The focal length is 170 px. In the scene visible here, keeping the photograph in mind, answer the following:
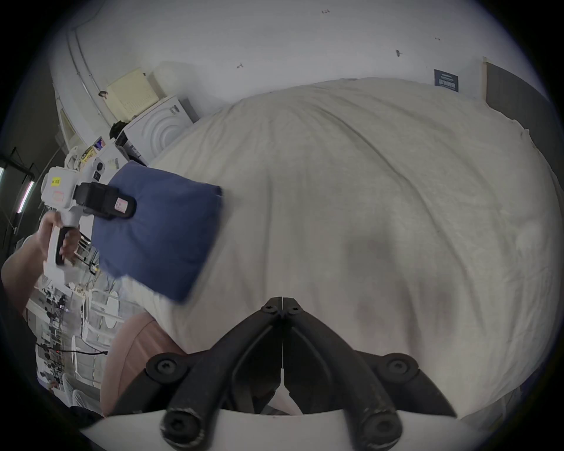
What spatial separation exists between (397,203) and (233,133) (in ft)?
1.540

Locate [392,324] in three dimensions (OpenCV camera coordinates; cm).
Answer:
(9.4, 8.4, 10.5)

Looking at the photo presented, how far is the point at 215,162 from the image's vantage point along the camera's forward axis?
35.3cm

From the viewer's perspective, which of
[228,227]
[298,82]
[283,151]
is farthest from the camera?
[298,82]

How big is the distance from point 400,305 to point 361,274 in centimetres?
4.8

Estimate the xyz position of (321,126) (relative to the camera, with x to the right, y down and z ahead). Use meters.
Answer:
(0.081, -0.203, 0.299)

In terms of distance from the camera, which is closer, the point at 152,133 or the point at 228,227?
the point at 228,227

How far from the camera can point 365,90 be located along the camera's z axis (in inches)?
16.14

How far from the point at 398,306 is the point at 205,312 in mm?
203

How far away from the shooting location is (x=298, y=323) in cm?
7.5

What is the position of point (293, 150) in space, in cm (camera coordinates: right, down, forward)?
(2.0, -13.2, 27.4)

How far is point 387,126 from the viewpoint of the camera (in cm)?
24.2

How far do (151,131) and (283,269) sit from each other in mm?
1348

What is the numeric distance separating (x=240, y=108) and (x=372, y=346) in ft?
3.122

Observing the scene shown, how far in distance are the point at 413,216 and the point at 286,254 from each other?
0.148 m

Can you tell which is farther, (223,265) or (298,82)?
(298,82)

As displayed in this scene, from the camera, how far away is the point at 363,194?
18.2 cm

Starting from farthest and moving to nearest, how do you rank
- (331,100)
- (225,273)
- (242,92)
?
(242,92)
(331,100)
(225,273)

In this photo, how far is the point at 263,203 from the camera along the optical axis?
224mm

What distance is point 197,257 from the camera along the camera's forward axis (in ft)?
0.664

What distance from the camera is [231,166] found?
0.317 meters

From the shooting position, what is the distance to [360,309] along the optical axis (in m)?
0.123

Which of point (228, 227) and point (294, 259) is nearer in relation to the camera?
point (294, 259)
